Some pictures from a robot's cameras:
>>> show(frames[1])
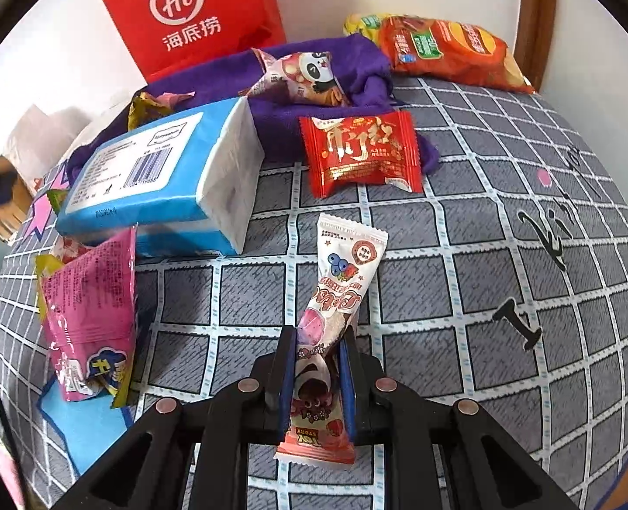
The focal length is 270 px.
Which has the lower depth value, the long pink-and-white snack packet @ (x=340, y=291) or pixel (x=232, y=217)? the long pink-and-white snack packet @ (x=340, y=291)
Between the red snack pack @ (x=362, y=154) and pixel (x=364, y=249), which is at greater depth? the red snack pack @ (x=362, y=154)
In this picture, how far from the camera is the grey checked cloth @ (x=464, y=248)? approx. 0.132 meters
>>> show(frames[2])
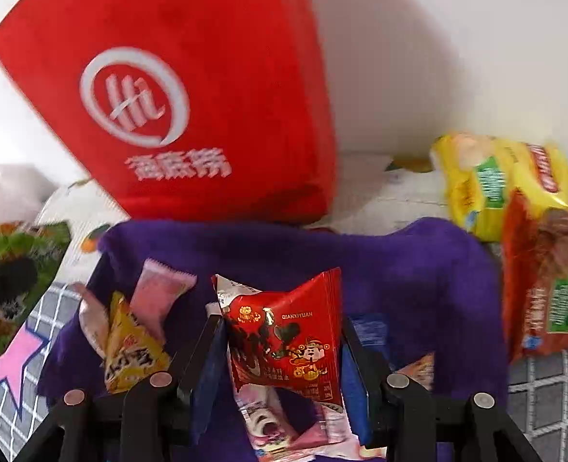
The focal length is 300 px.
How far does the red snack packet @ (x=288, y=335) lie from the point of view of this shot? approx. 0.096 meters
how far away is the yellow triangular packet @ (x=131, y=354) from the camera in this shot approx. 0.176 meters
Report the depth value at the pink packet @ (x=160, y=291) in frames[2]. approx. 0.236 meters
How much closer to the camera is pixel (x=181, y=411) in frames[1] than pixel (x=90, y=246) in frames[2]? 0.261 meters
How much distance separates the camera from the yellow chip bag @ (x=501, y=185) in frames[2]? approx. 0.190 meters
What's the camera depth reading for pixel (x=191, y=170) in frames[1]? approx. 0.114 meters
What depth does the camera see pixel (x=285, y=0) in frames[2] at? approx. 0.110 meters
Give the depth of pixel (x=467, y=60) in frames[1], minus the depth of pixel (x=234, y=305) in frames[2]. 0.100 meters
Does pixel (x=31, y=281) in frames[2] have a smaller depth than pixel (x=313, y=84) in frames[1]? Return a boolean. true
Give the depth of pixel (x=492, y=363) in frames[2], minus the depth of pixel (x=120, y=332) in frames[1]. 0.022 meters
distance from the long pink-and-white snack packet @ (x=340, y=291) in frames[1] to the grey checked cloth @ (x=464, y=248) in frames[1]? approx. 0.076 meters
